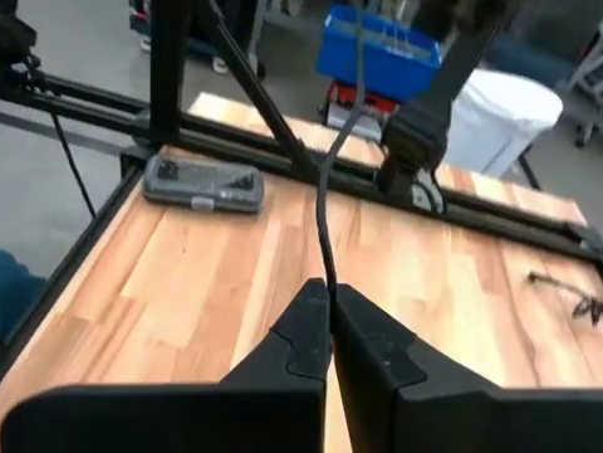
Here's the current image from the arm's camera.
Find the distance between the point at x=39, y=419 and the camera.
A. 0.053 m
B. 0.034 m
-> B.
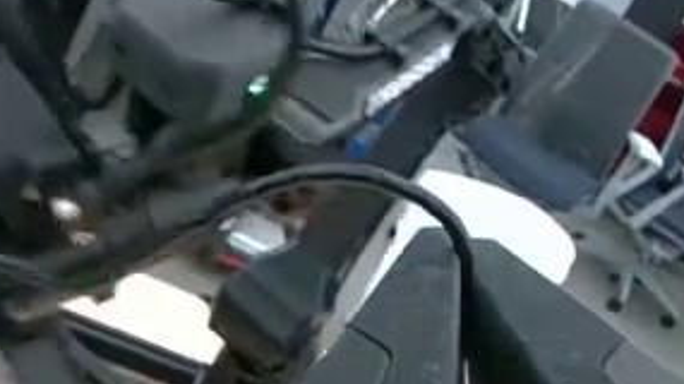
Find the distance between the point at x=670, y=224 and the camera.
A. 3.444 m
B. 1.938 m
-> A.
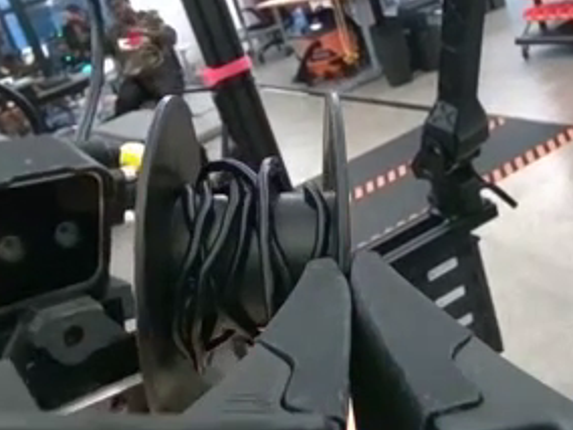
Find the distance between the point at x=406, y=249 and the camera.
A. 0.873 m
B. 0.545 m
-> A.
